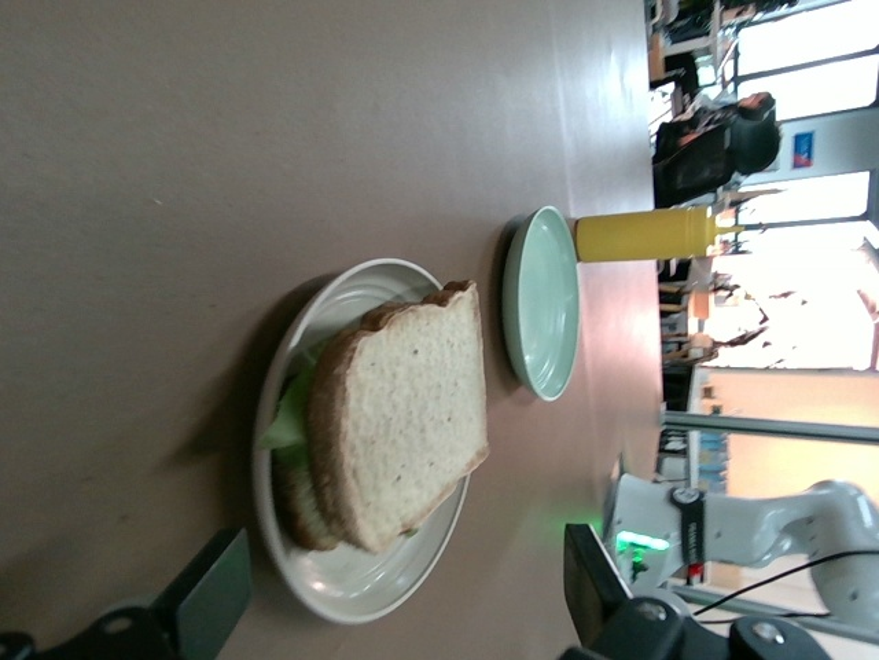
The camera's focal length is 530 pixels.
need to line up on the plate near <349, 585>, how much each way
Left 41 mm / down 83 mm.
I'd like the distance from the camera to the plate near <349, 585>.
Around 287 mm.
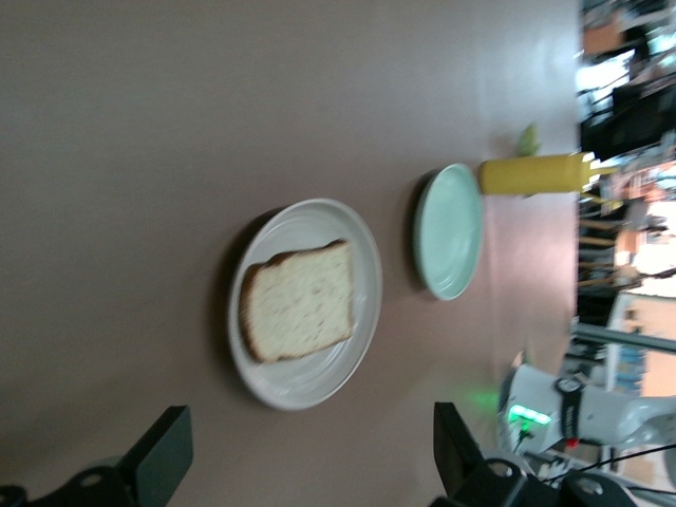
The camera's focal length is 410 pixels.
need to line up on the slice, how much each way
Left 31 mm / up 9 mm.
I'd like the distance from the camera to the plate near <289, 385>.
Around 388 mm.
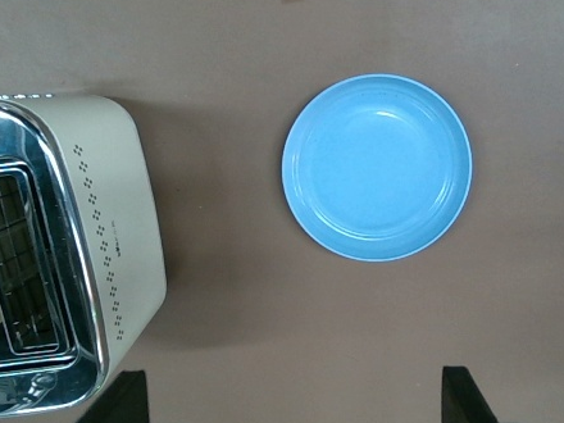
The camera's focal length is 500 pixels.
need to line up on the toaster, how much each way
Left 196 mm / up 61 mm.
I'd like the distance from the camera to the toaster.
Around 352 mm.
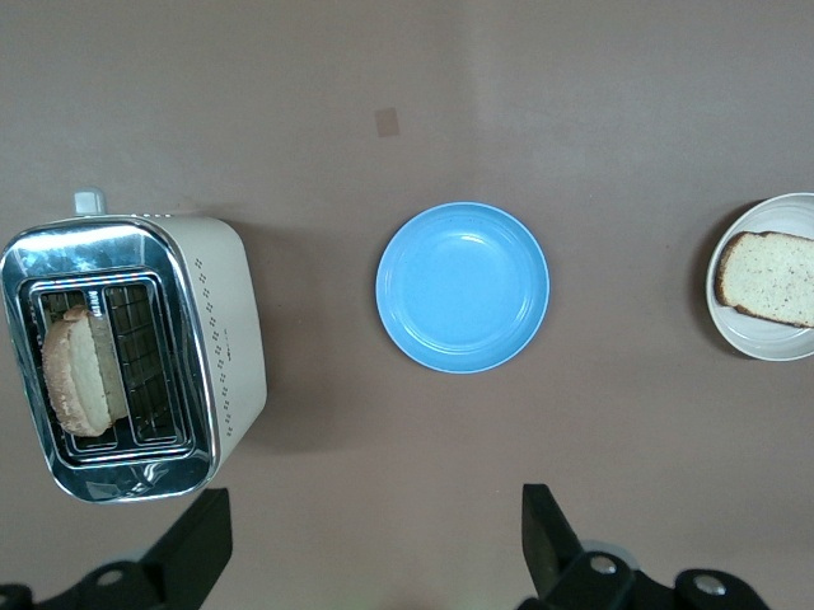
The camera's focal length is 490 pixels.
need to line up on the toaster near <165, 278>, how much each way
Left 188 mm / up 67 mm.
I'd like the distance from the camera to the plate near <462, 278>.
Around 578 mm.
